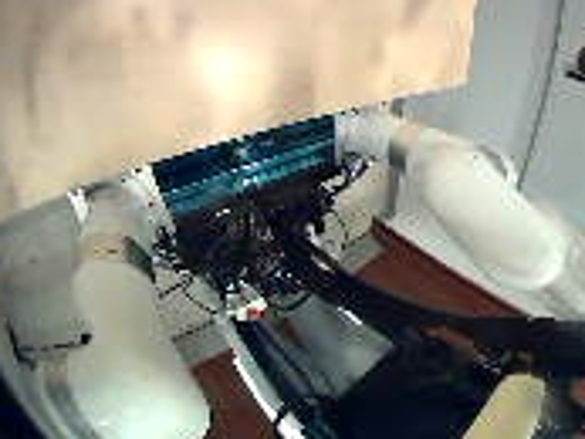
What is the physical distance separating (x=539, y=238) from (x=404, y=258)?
64.20 inches

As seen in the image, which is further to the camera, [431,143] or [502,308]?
[502,308]

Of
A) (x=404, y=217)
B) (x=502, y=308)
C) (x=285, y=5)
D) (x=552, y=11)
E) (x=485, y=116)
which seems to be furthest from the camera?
(x=404, y=217)

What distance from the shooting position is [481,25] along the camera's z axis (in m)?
0.627

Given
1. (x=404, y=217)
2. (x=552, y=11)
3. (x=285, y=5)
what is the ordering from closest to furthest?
(x=285, y=5), (x=552, y=11), (x=404, y=217)

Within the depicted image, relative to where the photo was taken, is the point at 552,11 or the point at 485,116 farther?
the point at 485,116

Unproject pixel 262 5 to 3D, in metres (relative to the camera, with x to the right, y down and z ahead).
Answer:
(-0.061, -0.251, 0.255)

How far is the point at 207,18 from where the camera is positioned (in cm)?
24.6

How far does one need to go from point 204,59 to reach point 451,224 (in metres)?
0.349

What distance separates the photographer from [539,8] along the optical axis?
15.19 inches

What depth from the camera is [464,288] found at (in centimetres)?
134.4

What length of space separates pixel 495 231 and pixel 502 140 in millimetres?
965

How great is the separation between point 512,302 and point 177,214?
1.589 metres

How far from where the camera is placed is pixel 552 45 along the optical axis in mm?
422

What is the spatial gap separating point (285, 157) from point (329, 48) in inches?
7.91

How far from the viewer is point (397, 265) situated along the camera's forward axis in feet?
5.576

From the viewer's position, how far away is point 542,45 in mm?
457

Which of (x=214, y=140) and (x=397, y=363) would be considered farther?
(x=397, y=363)

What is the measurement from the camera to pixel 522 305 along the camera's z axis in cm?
106.2

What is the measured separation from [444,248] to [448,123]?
2.723 feet

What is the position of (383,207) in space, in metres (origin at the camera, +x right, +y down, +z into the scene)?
(0.663, -0.069, 1.856)

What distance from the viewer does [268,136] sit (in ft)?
1.419

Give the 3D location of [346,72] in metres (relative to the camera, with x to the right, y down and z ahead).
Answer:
(0.074, -0.230, 0.358)
